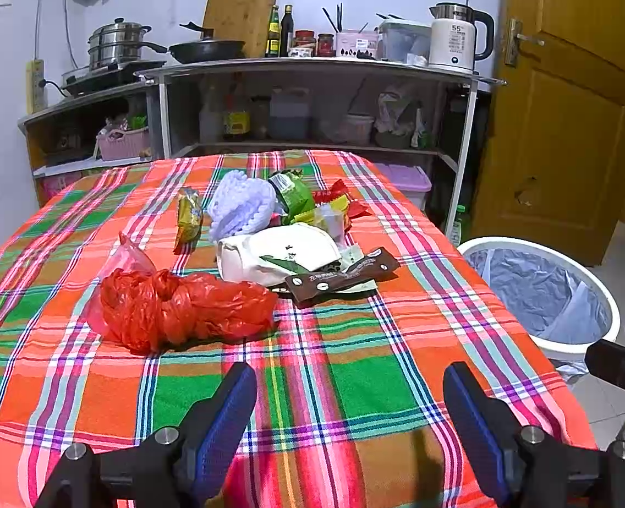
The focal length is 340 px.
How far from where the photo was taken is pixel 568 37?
2.567ft

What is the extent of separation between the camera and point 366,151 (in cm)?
133.2

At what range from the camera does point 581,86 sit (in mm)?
869

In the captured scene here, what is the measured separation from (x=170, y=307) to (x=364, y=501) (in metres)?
0.153

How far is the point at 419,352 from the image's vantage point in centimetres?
20.5

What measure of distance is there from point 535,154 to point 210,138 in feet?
4.225

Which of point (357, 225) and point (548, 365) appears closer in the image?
point (548, 365)

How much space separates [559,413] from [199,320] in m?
0.238

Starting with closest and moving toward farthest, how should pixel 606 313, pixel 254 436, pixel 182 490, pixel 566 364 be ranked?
1. pixel 182 490
2. pixel 254 436
3. pixel 566 364
4. pixel 606 313

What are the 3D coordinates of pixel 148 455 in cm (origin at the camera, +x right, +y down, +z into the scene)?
(-4.2, 4.8, 6.6)

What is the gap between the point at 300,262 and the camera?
0.265m

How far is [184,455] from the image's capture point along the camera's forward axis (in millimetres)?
69

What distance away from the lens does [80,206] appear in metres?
0.441

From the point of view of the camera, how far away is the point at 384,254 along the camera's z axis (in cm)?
28.5

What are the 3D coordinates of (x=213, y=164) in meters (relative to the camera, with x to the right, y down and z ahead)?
(-0.171, -0.153, 0.550)

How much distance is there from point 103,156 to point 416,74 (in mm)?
1120

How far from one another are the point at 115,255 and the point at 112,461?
29.1cm

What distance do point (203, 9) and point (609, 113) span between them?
1.786 meters

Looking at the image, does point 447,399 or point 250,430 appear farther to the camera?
point 250,430

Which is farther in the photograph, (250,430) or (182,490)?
(250,430)

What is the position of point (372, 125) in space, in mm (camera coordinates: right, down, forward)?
(227, -516, 1272)

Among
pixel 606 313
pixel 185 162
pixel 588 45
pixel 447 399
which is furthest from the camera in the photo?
pixel 588 45

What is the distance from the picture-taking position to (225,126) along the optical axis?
1285 millimetres
